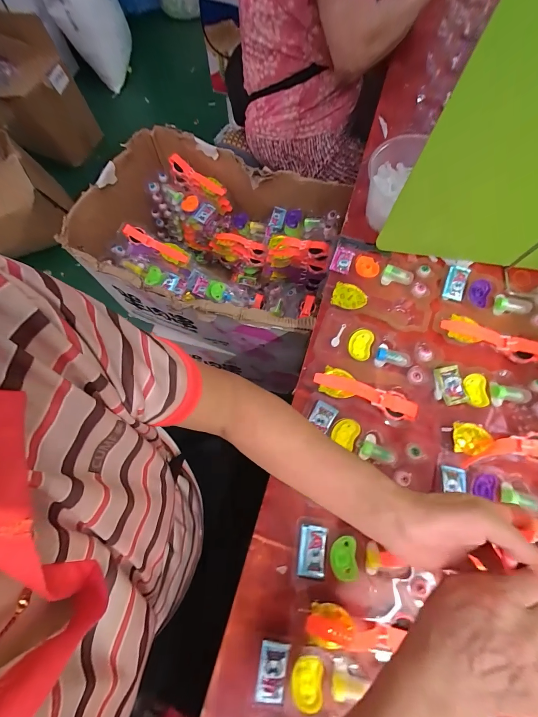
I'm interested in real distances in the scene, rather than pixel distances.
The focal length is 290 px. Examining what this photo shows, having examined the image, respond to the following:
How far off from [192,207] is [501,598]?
811 millimetres

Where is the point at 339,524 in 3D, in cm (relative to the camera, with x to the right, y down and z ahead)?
(8.7, 20.4, 36.0)

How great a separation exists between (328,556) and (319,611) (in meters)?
0.05

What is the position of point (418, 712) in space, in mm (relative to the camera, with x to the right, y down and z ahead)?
(109, 256, 212)

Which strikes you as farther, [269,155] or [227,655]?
[269,155]

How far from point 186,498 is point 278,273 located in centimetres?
54.4

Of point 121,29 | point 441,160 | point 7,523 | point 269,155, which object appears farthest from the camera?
point 121,29

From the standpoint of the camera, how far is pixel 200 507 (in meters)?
0.43

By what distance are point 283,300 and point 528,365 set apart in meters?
0.49

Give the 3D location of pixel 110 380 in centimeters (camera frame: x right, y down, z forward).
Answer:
(-10.8, 1.5, 19.9)

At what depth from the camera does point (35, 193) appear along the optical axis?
1.09 metres

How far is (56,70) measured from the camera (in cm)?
120.2

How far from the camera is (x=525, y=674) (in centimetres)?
20.3

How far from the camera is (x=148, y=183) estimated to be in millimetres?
714

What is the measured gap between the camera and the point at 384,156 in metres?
0.47

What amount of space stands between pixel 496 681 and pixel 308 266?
667mm

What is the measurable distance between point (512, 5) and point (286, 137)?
0.64 meters

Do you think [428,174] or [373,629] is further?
[428,174]

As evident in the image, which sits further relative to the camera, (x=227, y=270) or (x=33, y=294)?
(x=227, y=270)

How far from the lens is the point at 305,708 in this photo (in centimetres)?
31.4

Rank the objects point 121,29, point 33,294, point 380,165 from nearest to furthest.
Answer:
point 33,294 < point 380,165 < point 121,29

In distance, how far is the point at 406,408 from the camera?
0.40m

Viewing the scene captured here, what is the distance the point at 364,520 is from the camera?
24.7 cm
